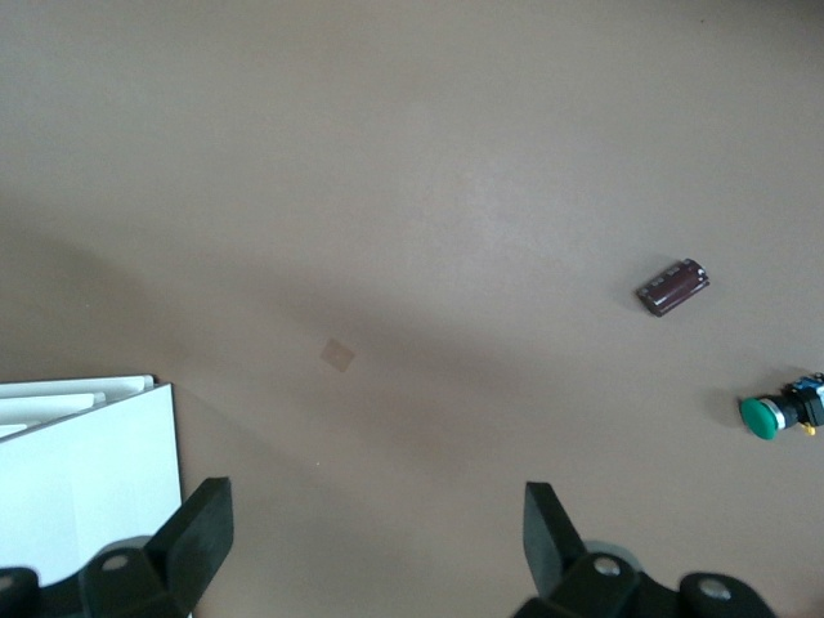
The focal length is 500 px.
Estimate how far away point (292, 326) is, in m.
0.50
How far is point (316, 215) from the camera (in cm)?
48.7
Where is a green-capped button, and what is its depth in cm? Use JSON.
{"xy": [778, 408], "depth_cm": 43.3}
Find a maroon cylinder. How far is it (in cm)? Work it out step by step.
Location: (675, 286)
Endpoints: (644, 305), (702, 267)
Size in the image = sqrt((702 - 644)^2 + (305 - 267)^2) = 69 px
Real size: about 5.7 cm
Distance = focal length * real size / size in the image = 500 * 5.7 / 69 = 41.3 cm
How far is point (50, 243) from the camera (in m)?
0.52
